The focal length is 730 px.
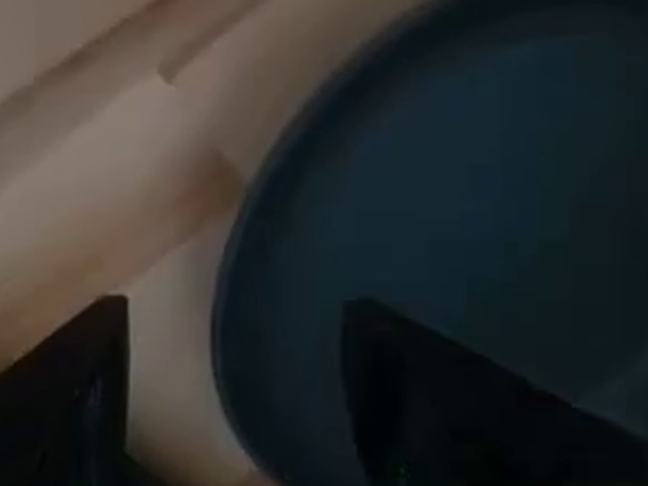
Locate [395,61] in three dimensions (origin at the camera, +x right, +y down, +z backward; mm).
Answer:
(16, -44, -179)

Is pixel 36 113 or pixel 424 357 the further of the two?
pixel 36 113

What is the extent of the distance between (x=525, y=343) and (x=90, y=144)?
156 mm

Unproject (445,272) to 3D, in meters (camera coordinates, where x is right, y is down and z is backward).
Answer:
(0.035, 0.008, -0.229)

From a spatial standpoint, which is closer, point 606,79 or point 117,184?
point 117,184

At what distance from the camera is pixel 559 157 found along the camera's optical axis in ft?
0.723

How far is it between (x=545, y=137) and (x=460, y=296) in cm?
5.4

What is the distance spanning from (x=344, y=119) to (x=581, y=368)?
138 mm

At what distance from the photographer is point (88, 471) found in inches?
2.91

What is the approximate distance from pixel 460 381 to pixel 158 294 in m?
0.143

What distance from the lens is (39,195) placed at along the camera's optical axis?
0.183 meters

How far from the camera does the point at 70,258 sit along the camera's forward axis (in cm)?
19.6

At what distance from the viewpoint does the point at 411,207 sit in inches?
8.33

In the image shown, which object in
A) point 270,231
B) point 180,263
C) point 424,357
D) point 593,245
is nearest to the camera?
point 424,357

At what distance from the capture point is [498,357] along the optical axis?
0.254 m

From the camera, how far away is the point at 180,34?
0.174m

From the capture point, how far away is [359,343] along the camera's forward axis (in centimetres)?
10.0

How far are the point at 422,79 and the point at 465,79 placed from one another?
0.040 feet

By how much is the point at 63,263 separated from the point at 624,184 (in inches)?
6.51

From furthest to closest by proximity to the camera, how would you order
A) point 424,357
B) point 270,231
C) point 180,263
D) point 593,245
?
point 593,245, point 180,263, point 270,231, point 424,357

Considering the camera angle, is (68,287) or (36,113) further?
(68,287)

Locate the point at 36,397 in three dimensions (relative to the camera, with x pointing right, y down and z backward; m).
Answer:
(-0.028, 0.015, -0.068)

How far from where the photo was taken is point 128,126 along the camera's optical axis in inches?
7.16
